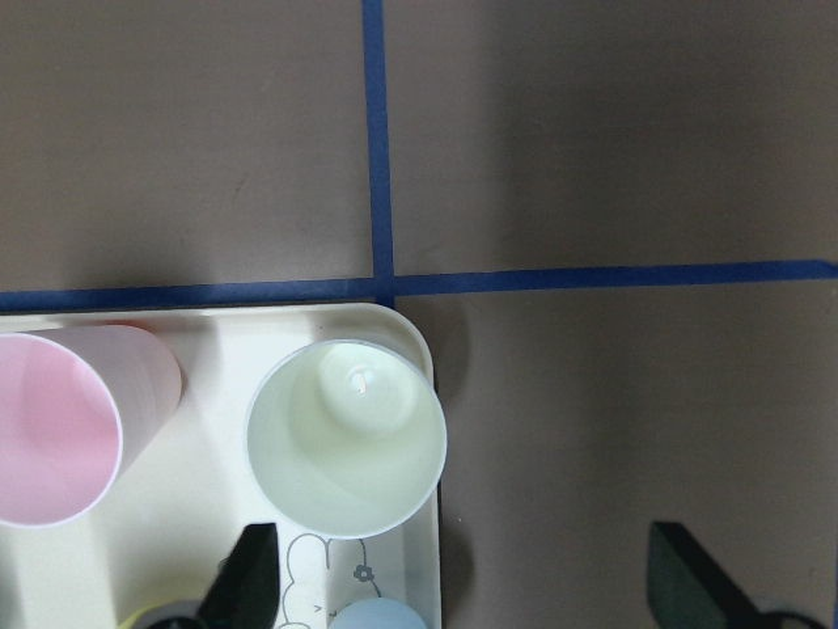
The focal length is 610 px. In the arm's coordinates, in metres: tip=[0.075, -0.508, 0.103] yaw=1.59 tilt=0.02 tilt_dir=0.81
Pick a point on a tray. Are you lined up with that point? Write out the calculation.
Tray: at (152, 543)
Going straight down, the gripper lands at: (444, 391)
Offset right in the picture ≈ -0.156 m
Offset up in the picture ≈ -0.079 m
Picture right, in the arm's axes = (cos(yaw), sin(yaw)) = (cos(1.59), sin(1.59)) = (-0.019, 1.000)
Picture up, in the arm's axes = (-sin(yaw), cos(yaw)) = (-1.000, -0.019)
Move = offset right * picture right + offset up * picture up = -0.156 * (-0.019, 1.000) + (-0.079) * (-1.000, -0.019) = (0.082, -0.154) m
Goal = tip + move = (0.075, -0.508) + (0.082, -0.154) = (0.157, -0.662) m
Distance to move = sqrt(0.082^2 + (-0.154)^2) = 0.174 m
Lined up (within 0.02 m)? 0.174 >= 0.02, so no
